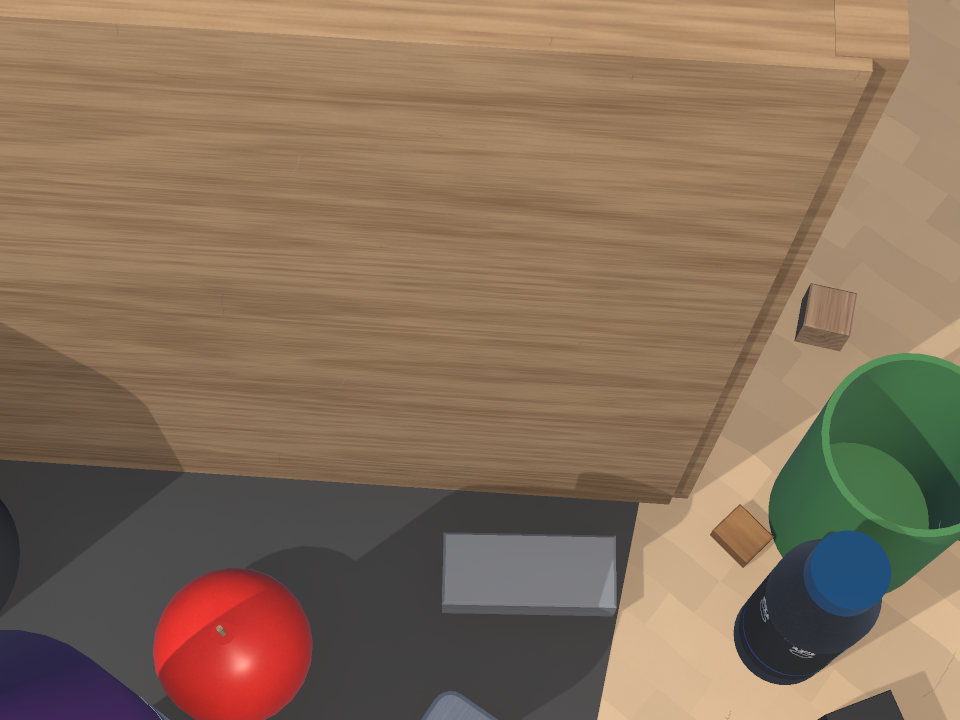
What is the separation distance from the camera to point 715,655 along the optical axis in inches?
27.37

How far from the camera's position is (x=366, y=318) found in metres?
0.529

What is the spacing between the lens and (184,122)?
1.340 feet

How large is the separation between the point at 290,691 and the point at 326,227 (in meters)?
0.261

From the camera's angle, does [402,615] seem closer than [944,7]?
Yes

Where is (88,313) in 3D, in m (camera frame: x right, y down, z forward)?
(-0.137, -0.016, 0.542)

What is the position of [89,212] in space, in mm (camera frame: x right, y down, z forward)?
(-118, -44, 464)

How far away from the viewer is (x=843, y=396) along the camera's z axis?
0.642 m

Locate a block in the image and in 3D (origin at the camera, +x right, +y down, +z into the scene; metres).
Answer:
(741, 535), at (0.119, 0.080, 0.703)

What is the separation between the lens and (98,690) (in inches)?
17.69

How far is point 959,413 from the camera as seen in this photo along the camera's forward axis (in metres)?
0.647

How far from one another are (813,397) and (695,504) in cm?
8.0

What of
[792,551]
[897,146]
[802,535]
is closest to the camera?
[792,551]

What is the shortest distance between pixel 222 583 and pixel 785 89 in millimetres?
366

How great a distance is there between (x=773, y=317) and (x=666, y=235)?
0.255 feet

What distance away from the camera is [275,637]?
25.15 inches

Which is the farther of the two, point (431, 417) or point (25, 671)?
point (431, 417)

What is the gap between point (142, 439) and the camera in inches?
26.72

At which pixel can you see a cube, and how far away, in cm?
(825, 317), 73.0 cm
